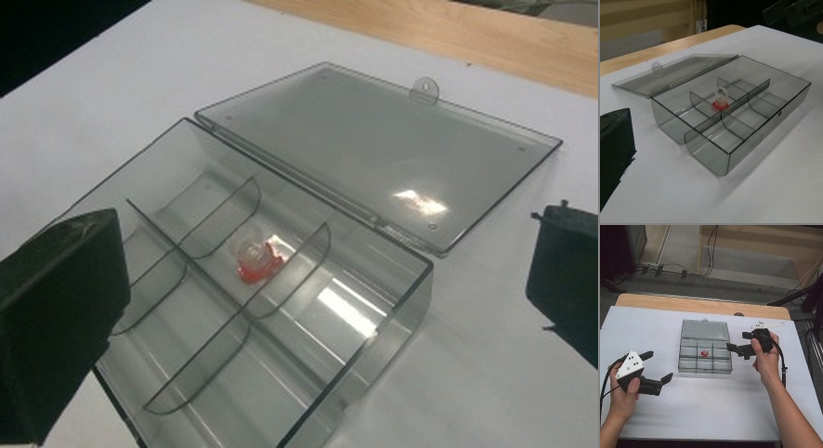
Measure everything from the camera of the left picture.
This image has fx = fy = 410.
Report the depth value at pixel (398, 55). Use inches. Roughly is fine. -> 12 in, roughly.
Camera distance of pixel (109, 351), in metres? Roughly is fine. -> Pixel (109, 351) sits about 0.22 m away.
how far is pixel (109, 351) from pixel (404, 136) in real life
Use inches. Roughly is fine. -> ~9 in
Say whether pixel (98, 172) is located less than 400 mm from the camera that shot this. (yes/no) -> Yes.
